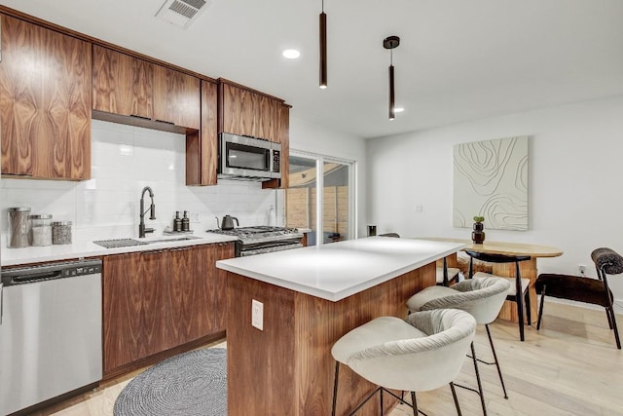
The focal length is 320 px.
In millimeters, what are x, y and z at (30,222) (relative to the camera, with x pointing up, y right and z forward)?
(-105, -2011, 2277)

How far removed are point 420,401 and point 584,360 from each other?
1553 mm

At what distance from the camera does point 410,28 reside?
7.09 ft

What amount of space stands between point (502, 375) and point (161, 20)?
341 centimetres

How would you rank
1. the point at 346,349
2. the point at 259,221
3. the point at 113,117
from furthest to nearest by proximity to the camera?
the point at 259,221 → the point at 113,117 → the point at 346,349

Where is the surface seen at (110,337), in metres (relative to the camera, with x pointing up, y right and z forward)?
(-0.88, -1.37, 2.17)

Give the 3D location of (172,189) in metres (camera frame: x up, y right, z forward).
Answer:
(0.18, -1.38, 3.17)

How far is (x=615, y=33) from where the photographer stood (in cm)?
222

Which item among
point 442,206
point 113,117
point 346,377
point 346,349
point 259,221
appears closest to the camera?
point 346,349

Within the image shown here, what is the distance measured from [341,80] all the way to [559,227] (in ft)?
10.5

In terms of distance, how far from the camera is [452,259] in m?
3.72

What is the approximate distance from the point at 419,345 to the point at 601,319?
3649mm

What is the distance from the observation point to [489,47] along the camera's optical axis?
7.91ft

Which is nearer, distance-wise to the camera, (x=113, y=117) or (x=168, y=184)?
(x=113, y=117)

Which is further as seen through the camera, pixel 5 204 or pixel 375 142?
pixel 375 142

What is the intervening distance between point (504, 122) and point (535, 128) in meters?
0.36

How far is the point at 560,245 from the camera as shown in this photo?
386cm

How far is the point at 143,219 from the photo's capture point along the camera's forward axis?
288cm

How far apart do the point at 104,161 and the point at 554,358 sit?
13.3ft

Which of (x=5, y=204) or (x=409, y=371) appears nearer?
(x=409, y=371)

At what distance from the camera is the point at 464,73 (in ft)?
9.46

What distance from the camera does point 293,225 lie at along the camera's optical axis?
4.55 meters

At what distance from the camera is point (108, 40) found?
2.32 meters
